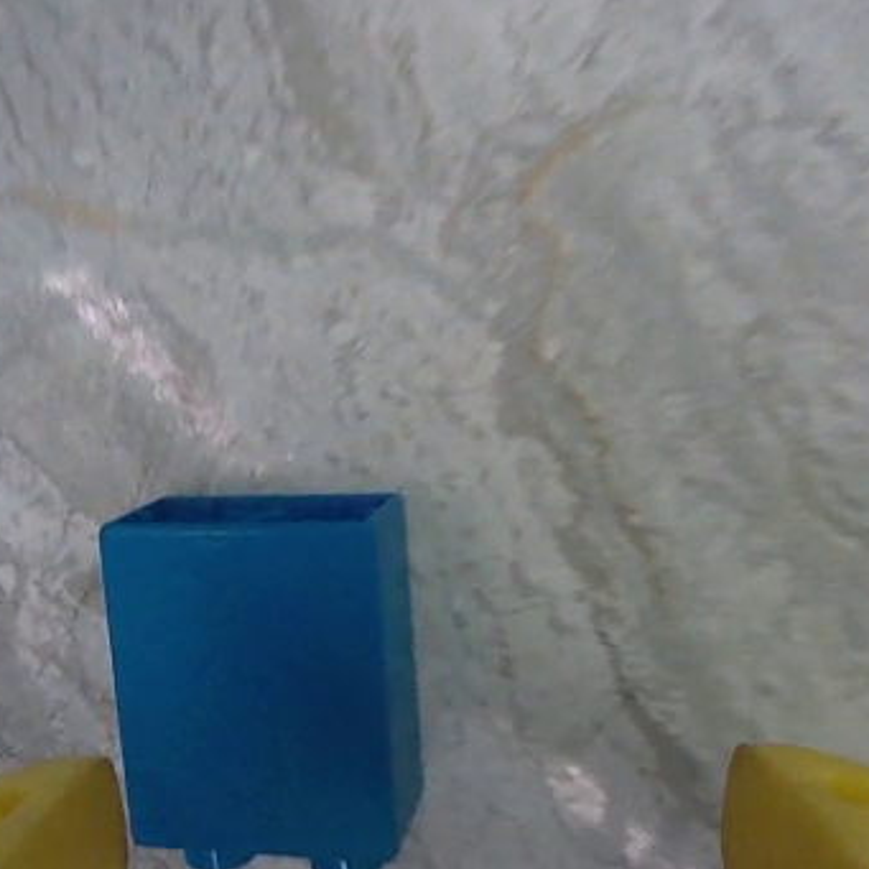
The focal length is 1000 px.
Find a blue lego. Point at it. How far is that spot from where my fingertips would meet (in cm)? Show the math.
Where the fingertips would meet: at (425, 798), depth: about 9.3 cm
Blue lego: at (263, 679), depth: about 10.8 cm
Ahead = object depth - fingertip depth = 10.8 - 9.3 = 1.5 cm
Right of the fingertips: about -1.7 cm
Down from the fingertips: about -0.7 cm
Total distance = sqrt(ahead^2 + right^2 + down^2) = sqrt(1.5^2 + (-1.7)^2 + (-0.7)^2) = 2.4 cm
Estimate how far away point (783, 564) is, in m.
0.109
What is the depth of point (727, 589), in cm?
11.1
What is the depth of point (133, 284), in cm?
12.1
